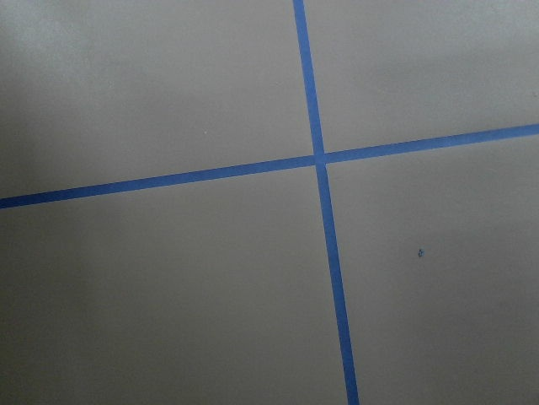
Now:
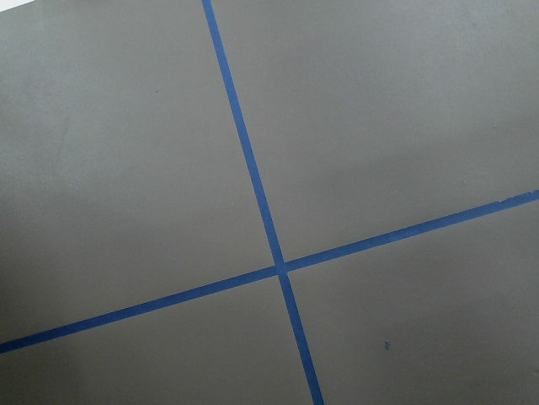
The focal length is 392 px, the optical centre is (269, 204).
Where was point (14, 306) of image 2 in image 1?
[29, 160]
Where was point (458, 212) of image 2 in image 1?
[523, 125]
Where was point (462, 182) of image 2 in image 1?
[534, 93]
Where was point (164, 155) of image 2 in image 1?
[207, 18]
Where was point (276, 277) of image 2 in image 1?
[313, 167]
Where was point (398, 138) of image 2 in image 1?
[472, 35]
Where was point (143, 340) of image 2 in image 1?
[164, 213]
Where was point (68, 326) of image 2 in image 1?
[85, 189]
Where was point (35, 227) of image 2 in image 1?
[58, 79]
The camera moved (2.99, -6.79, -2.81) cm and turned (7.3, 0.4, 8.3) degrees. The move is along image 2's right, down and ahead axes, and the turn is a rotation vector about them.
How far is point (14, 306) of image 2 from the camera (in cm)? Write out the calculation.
Match in image 1: (29, 160)
Lens distortion: small
With the camera's turn undone = (29, 160) rotated by (-7.3, -0.4, -8.3) degrees = (25, 245)
Parallax in y = 245 - 306 = -61 px
Pixels from centre = 245 - 204 = 41 px
Depth = (focal length * move down - pixels from centre * move ahead) / parallax = (392 * (-6.79) - 41 * (-2.81)) / (-61) = (-2661.68 - (-115.21)) / (-61) = -2546.47 / (-61) = 41.7 cm
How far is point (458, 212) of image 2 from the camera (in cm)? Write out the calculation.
Match in image 1: (523, 125)
Lens distortion: small
With the camera's turn undone = (523, 125) rotated by (-7.3, -0.4, -8.3) degrees = (503, 142)
Parallax in y = 142 - 212 = -70 px
Pixels from centre = 142 - 204 = -62 px
Depth = (focal length * move down - pixels from centre * move ahead) / parallax = (392 * (-6.79) - (-62) * (-2.81)) / (-70) = (-2661.68 - 174.22) / (-70) = -2835.9 / (-70) = 40.5 cm
